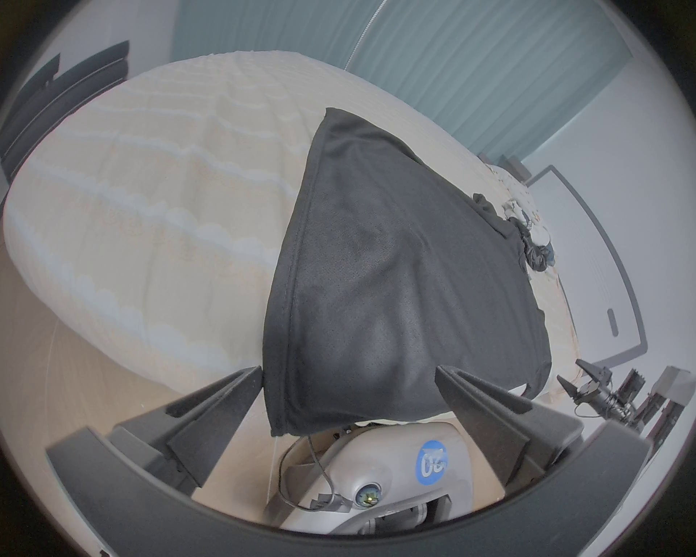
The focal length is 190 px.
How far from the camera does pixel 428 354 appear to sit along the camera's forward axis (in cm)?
14.6

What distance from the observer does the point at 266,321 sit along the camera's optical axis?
0.11 m

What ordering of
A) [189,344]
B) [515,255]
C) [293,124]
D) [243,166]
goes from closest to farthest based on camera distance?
[189,344] → [243,166] → [293,124] → [515,255]

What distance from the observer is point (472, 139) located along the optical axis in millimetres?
1214

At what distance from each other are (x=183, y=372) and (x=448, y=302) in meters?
0.23

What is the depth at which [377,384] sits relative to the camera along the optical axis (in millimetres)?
124

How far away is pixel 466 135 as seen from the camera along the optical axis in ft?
3.91

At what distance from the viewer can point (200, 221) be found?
0.12m

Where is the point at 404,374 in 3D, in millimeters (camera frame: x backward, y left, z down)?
(-131, -44, 73)

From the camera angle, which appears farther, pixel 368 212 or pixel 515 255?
pixel 515 255

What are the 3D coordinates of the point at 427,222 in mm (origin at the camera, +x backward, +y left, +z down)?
(-228, -105, -73)

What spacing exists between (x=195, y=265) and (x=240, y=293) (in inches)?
1.47

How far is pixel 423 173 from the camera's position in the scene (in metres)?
0.29

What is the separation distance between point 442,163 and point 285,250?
1.730ft

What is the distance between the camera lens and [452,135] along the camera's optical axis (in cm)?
122.4

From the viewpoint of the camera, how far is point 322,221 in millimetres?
159

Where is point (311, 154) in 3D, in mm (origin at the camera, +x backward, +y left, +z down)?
(-190, 41, -142)

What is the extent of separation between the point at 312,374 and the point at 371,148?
1.017ft

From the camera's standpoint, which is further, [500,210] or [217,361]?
[500,210]

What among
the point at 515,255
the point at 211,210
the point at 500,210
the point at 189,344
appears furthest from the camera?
the point at 500,210

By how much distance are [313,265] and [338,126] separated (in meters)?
0.27

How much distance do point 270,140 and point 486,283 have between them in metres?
0.35

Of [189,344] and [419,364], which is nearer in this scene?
[189,344]
